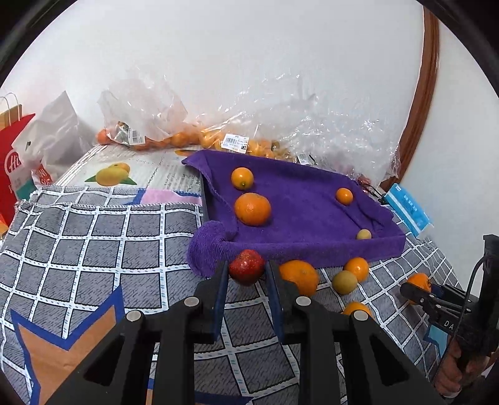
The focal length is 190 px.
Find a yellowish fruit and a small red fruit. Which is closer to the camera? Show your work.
Yellowish fruit: pixel (363, 234), depth ≈ 24.8 cm
Small red fruit: pixel (246, 265), depth ≈ 11.7 cm
Compare the depths: 11.7 < 24.8
Closer: small red fruit
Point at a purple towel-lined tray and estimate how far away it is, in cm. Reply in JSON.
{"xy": [312, 245], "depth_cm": 17.6}
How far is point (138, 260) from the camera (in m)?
0.153
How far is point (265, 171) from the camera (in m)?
0.336
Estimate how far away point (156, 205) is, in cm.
21.3
